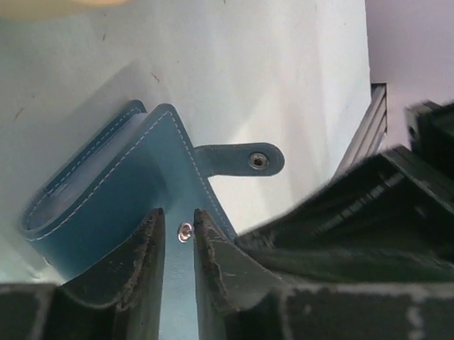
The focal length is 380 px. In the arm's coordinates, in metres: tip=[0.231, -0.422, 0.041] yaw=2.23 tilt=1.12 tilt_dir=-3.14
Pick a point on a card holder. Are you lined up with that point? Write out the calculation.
Card holder: pixel (139, 170)
Spot straight below the gripper: (122, 207)
Gap right in the picture ≈ -0.012 m, after correcting for the viewing angle (in raw pixels, the point is right of the landing spot)
Gap up in the picture ≈ 0.018 m
Picture right, in the arm's axes = (cos(yaw), sin(yaw)) = (cos(2.23), sin(2.23)) = (-0.612, 0.790)
Picture up, in the arm's axes = (-sin(yaw), cos(yaw)) = (-0.790, -0.612)
Move = gap right · picture right + gap up · picture up = -0.012 · (-0.612, 0.790) + 0.018 · (-0.790, -0.612) = (-0.007, -0.020) m
Target = tip + move = (0.231, -0.422) + (-0.007, -0.020) = (0.224, -0.442) m
Distance to move = √((-0.007)² + (-0.020)²) = 0.021 m
Lined up (within 0.02 m)? 0.021 ≥ 0.02, so no
